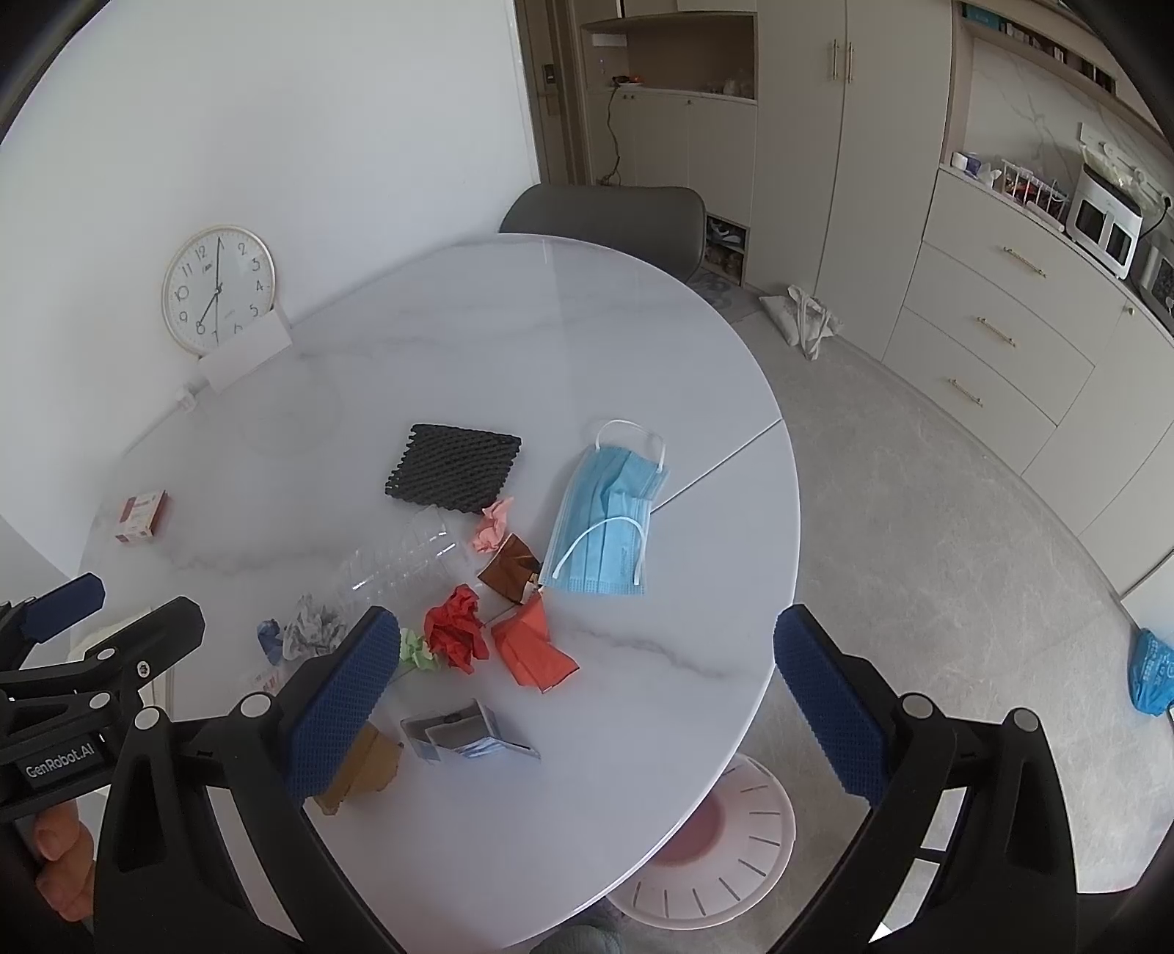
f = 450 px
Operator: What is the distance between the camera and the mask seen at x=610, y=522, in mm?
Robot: I'd say 381 mm.
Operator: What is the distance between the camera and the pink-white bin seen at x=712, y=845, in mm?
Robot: I'd say 503 mm.
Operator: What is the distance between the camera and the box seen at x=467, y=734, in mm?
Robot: I'd say 273 mm.
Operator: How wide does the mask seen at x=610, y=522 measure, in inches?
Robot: Roughly 3.3 in.
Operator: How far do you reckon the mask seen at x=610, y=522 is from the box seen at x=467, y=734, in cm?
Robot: Around 20.6 cm.
